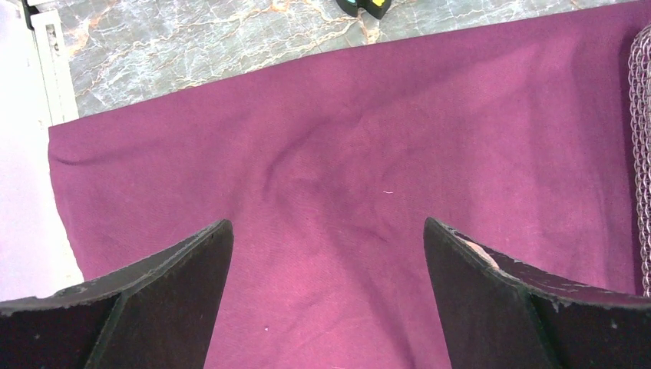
**Figure out the distance from the fingertips to the cloth at (460, 127).**
14.5 cm

